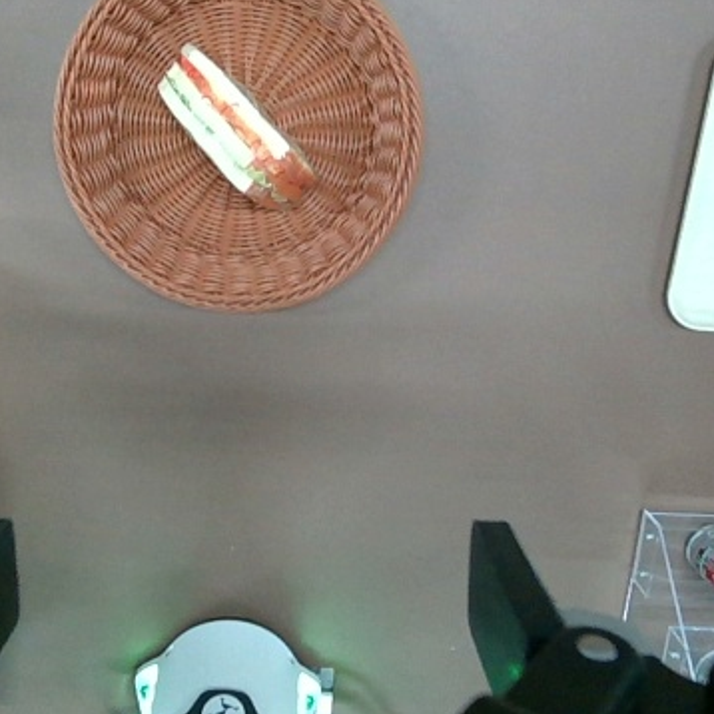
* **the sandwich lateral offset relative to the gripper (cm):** left 3.8
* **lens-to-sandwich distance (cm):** 56.3
